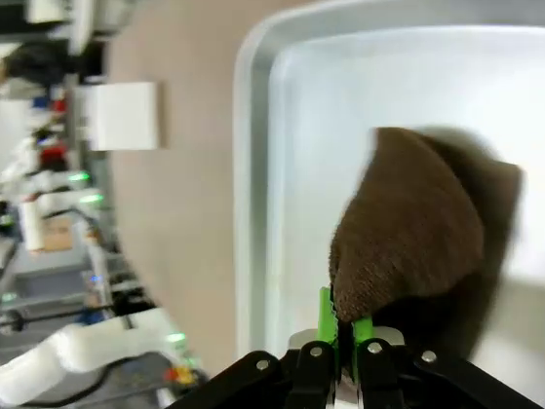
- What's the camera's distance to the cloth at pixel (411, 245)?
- 11.9 cm.
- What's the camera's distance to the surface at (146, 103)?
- 50.9 cm.
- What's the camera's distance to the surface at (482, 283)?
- 16.8 cm.
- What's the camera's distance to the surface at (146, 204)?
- 65.0 cm.
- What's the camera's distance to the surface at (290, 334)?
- 31.9 cm.
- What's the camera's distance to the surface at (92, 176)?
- 218.8 cm.
